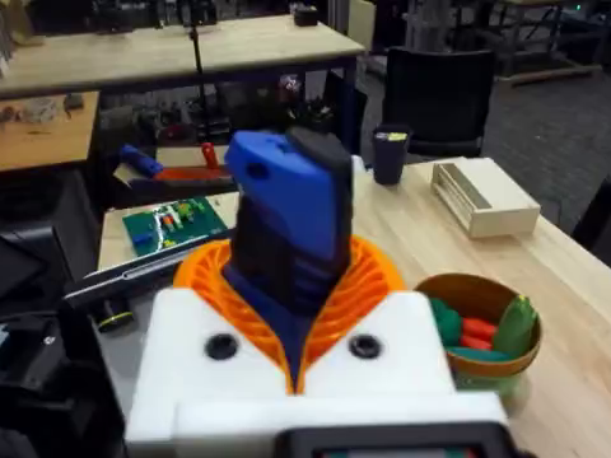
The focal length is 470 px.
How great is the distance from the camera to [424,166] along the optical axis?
1142mm

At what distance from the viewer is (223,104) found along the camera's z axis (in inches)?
101.80

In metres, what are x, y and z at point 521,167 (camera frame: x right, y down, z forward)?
(1.272, -0.366, 2.821)

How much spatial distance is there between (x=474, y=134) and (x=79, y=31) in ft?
8.97

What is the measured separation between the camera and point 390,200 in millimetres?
988

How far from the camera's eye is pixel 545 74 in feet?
13.25

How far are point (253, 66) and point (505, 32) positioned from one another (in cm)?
292.3

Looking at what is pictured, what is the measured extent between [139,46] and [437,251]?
2434mm

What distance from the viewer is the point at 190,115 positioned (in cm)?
257.3

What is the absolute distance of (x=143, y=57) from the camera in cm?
240.5

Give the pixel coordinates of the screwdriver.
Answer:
(288, 229)

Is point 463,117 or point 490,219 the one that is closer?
point 490,219

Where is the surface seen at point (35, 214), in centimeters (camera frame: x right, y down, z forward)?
(-86.0, -4.6, 143.4)

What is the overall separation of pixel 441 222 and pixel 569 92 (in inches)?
149.27

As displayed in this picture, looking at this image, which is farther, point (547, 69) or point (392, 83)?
point (547, 69)

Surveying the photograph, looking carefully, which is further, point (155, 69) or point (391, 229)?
point (155, 69)

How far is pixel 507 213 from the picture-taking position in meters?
0.85

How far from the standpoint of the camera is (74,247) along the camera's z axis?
5.100 ft
